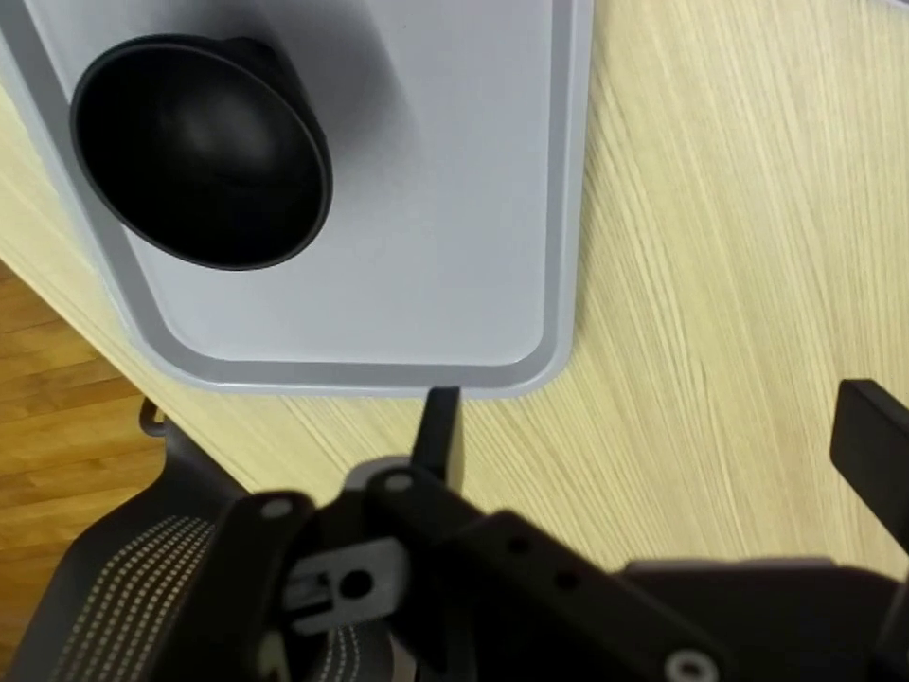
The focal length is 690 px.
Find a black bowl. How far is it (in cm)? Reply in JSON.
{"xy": [209, 161], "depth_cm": 38.3}
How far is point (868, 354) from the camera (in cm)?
48.9
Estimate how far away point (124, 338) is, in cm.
49.8
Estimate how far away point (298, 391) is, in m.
0.505
